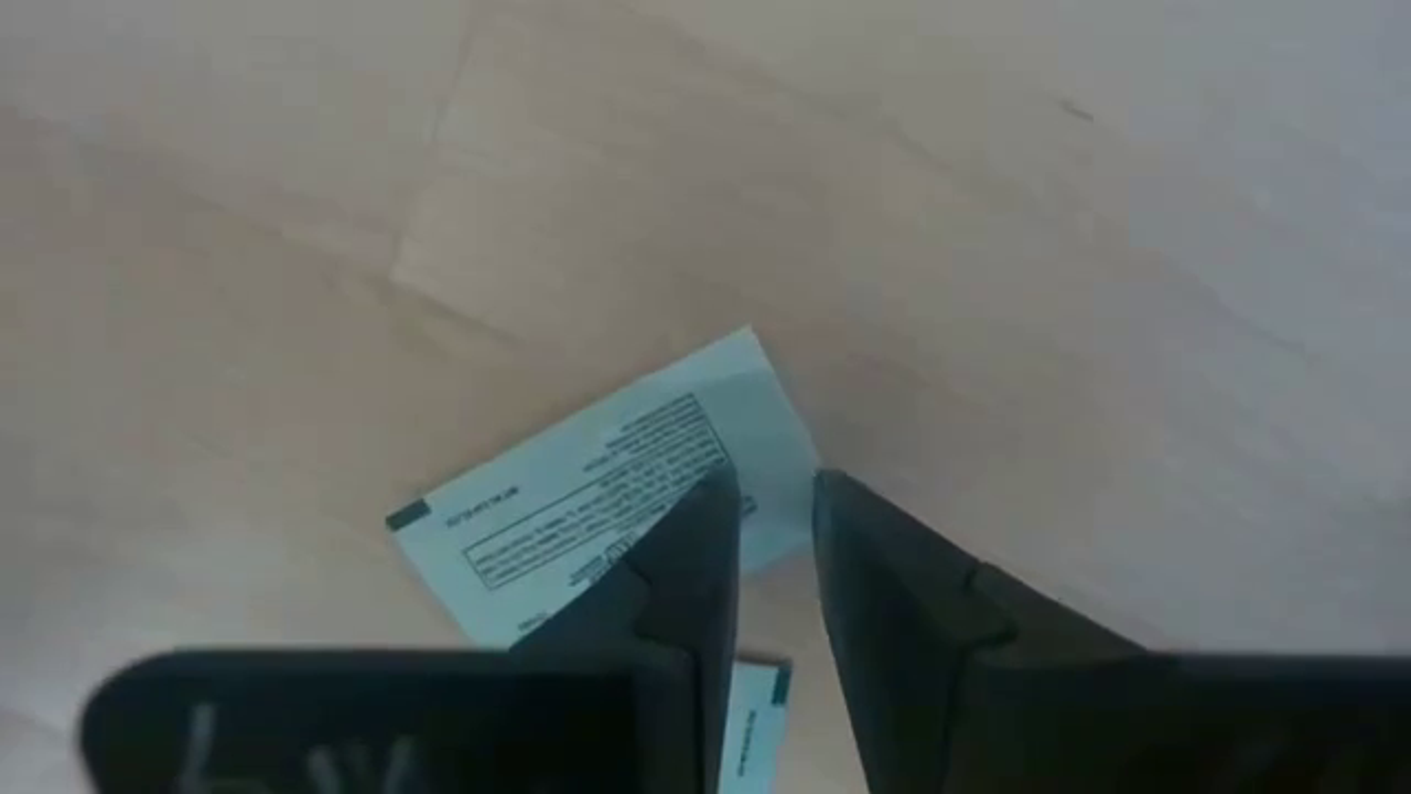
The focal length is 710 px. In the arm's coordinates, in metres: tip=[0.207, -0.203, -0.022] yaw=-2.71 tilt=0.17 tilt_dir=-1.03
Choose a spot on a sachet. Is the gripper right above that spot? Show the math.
Sachet: pixel (602, 510)
Going straight down, the gripper lands at: (769, 510)
Gap right in the picture ≈ -0.024 m
Gap up in the picture ≈ 0.003 m
Picture right, in the arm's axes = (cos(yaw), sin(yaw)) = (cos(-2.71), sin(-2.71)) = (-0.908, -0.418)
Picture up, in the arm's axes = (-sin(yaw), cos(yaw)) = (0.418, -0.908)
Move = gap right × picture right + gap up × picture up = -0.024 × (-0.908, -0.418) + 0.003 × (0.418, -0.908) = (0.023, 0.007) m
Goal = tip + move = (0.207, -0.203) + (0.023, 0.007) = (0.230, -0.196) m
Length of the move = √(0.023² + 0.007²) = 0.024 m
Lined up (within 0.02 m)? 0.024 ≥ 0.02, so no
